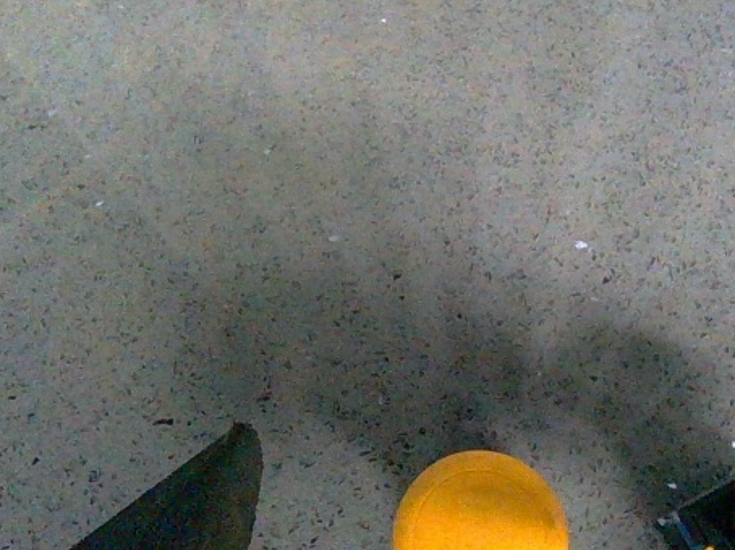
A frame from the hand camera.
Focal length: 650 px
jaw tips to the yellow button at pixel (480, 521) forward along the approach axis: 2 centimeters
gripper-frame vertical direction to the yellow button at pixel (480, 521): down
